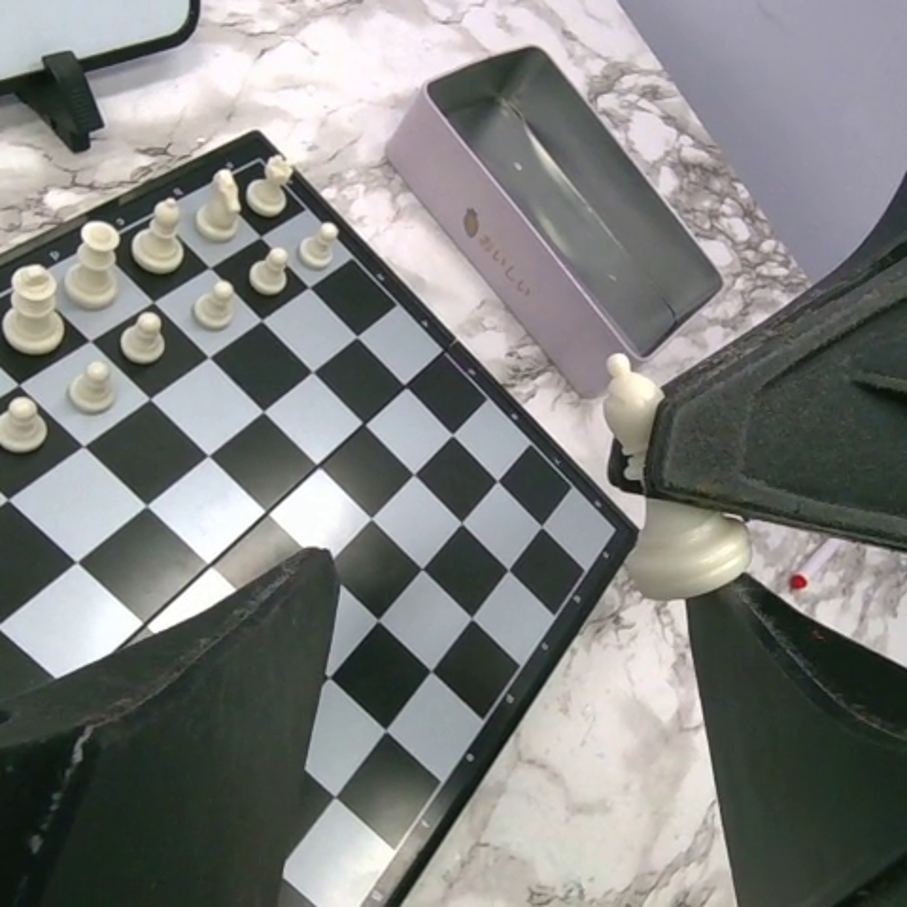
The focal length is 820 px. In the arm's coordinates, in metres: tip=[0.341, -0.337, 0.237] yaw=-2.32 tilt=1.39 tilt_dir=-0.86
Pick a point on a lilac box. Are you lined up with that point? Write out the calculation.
Lilac box: at (514, 123)
Going straight down, the gripper lands at: (508, 566)
Offset right in the image ≈ 0.110 m
Offset up in the image ≈ 0.389 m
Image right, in the arm's axes = (cos(yaw), sin(yaw)) = (cos(-2.32), sin(-2.32)) = (-0.681, -0.732)
Image up, in the arm's axes = (-sin(yaw), cos(yaw)) = (0.732, -0.681)
Move = offset right × image right + offset up × image up = 0.110 × (-0.681, -0.732) + 0.389 × (0.732, -0.681) = (0.210, -0.345) m
New position = tip + move = (0.341, -0.337) + (0.210, -0.345) = (0.551, -0.682) m
Distance to move = √(0.210² + (-0.345)²) = 0.404 m
Lined up (within 0.02 m)? 0.404 ≥ 0.02, so no
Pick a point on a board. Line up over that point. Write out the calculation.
Board: at (314, 429)
Going straight down, the gripper lands at: (508, 566)
Offset right in the image ≈ 0.012 m, ignoring height (the point only appears left of the landing spot because of the viewpoint)
Offset up in the image ≈ 0.128 m
Image right, in the arm's axes = (cos(yaw), sin(yaw)) = (cos(-2.32), sin(-2.32)) = (-0.681, -0.732)
Image up, in the arm's axes = (-sin(yaw), cos(yaw)) = (0.732, -0.681)
Move = offset right × image right + offset up × image up = 0.012 × (-0.681, -0.732) + 0.128 × (0.732, -0.681) = (0.086, -0.096) m
New position = tip + move = (0.341, -0.337) + (0.086, -0.096) = (0.427, -0.433) m
Distance to move = √(0.086² + (-0.096)²) = 0.129 m
Lined up before moving (within 0.02 m)? 0.129 ≥ 0.02, so no
